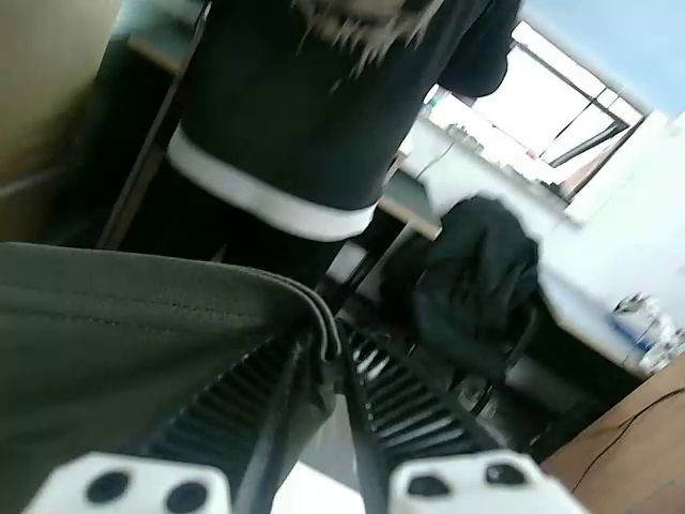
Estimate how far from the lens the surface at <450, 332> is. Answer in a sentence.
=> Relative to the camera, the surface at <450, 332> sits at a depth of 1.91 m.
Out of the surface at <105, 96> and the surface at <490, 349>, which is closer in? Answer in a sentence.
=> The nearer to the camera, of the surface at <105, 96> and the surface at <490, 349>, is the surface at <105, 96>.
Is the surface at <545, 438> at less than 3 m from the camera? Answer yes or no.
=> yes
What's the camera depth reading for the surface at <85, 136>? Answer in a sentence.
=> The distance between the lens and the surface at <85, 136> is 1.75 m.
